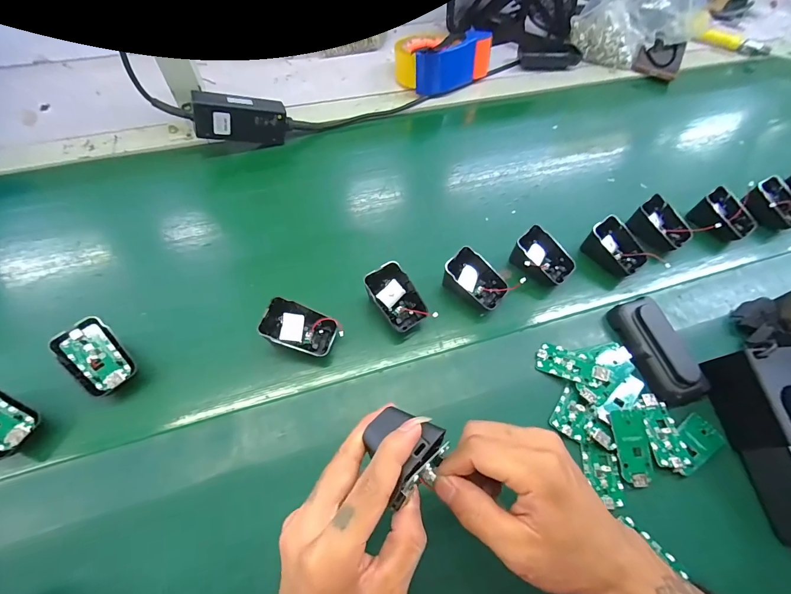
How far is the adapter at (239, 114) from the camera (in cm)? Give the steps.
Edge pixels: (192, 113), (288, 125)
True span ≈ 13.1 cm
Apparent span = √((288 − 192)² + (125 − 113)²) = 97 px
Focal length ≈ 370 px
Depth = focal length × true span / apparent span = 370 × 13.1 / 97 = 50.0 cm
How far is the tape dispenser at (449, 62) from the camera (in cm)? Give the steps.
Edge pixels: (395, 68), (490, 58)
True span ≈ 15.9 cm
Apparent span = √((490 − 395)² + (68 − 58)²) = 96 px
Depth = focal length × true span / apparent span = 370 × 15.9 / 96 = 61.3 cm
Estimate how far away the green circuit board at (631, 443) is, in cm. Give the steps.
Edge pixels: (625, 409), (640, 488)
True span ≈ 7.1 cm
Apparent span = √((640 − 625)² + (488 − 409)²) = 80 px
Depth = focal length × true span / apparent span = 370 × 7.1 / 80 = 32.8 cm
